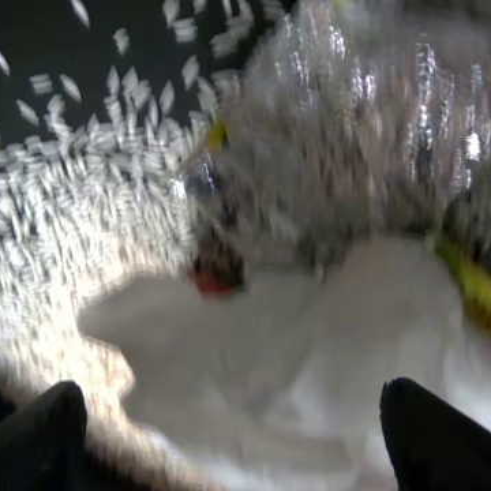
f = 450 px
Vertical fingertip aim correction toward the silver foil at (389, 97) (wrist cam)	up
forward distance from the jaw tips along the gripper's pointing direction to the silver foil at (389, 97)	6 cm
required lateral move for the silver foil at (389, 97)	right
